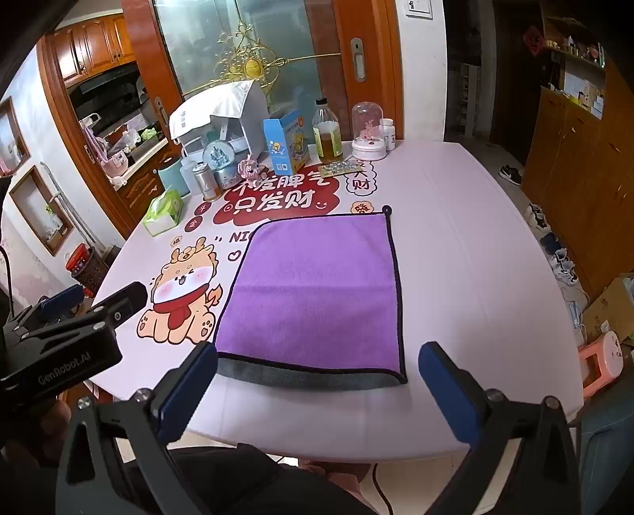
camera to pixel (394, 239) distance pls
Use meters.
Around 0.442 m
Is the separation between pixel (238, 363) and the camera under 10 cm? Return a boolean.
False
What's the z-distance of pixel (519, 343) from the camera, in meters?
Around 0.272 m
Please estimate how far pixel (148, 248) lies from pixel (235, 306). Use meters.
Around 0.406 m
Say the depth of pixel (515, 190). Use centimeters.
Around 157.1 cm
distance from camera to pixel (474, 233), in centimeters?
Around 42.3 cm
